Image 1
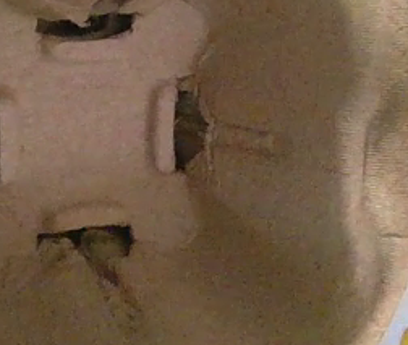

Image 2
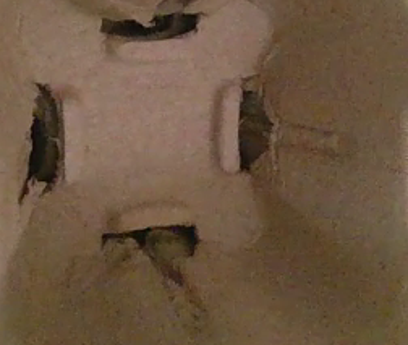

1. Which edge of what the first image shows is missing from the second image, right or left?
right
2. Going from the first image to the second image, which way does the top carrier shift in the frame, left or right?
right
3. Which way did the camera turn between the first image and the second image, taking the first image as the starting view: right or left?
left
